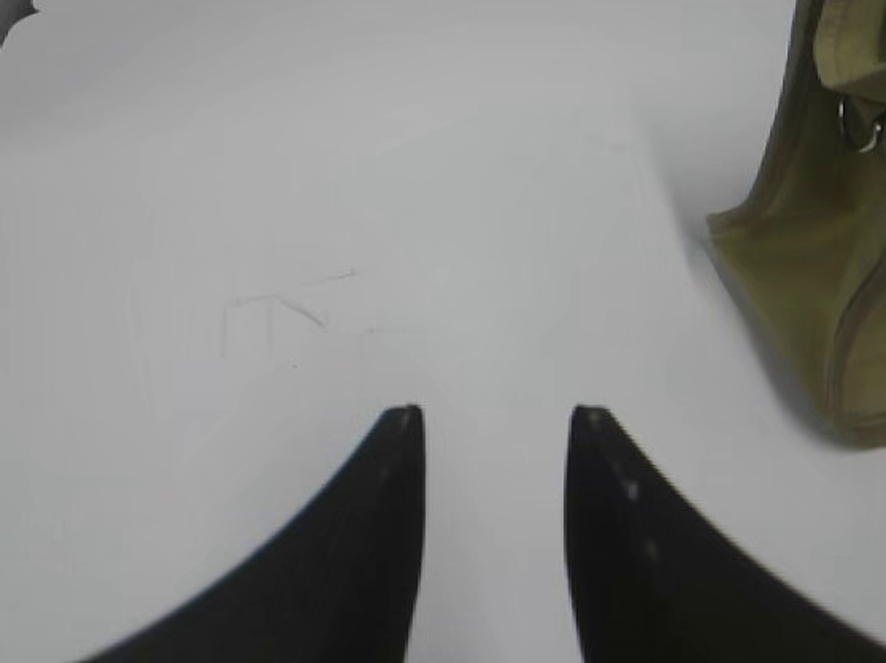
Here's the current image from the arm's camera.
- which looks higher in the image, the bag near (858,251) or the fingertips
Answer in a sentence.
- The bag near (858,251) is higher in the image.
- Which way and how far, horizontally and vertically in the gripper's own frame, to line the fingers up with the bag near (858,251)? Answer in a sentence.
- Aligning the claw with the bag near (858,251) in the gripper's own frame takes 148 millimetres to the right and 35 millimetres down.
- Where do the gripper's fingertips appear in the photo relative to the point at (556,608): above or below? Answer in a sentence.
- In the photo, the gripper's fingertips are above the point at (556,608).
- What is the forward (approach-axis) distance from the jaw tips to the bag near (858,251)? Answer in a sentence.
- The remaining forward travel before the fingers are even with the bag near (858,251) is 196 millimetres.
